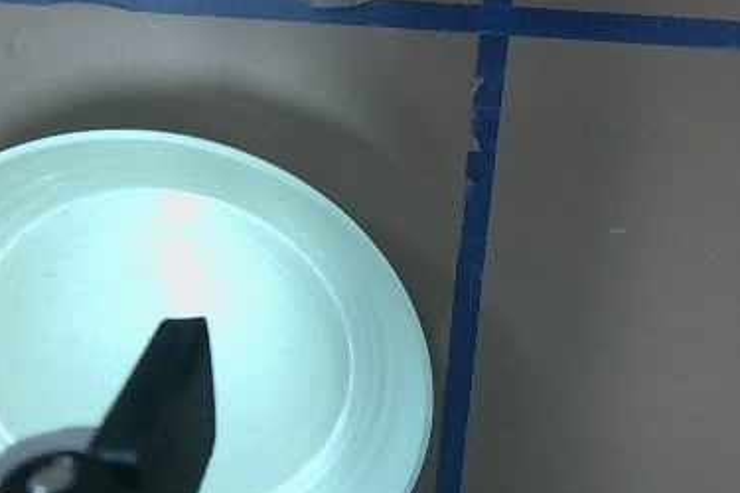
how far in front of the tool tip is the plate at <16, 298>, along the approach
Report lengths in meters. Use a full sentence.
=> Looking down the gripper's axis, the fingertips are behind the plate at <16, 298> by 0.152 meters.
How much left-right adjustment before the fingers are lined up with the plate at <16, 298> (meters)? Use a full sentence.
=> The left/right displacement of the plate at <16, 298> relative to the tool tip is 0.156 meters left.
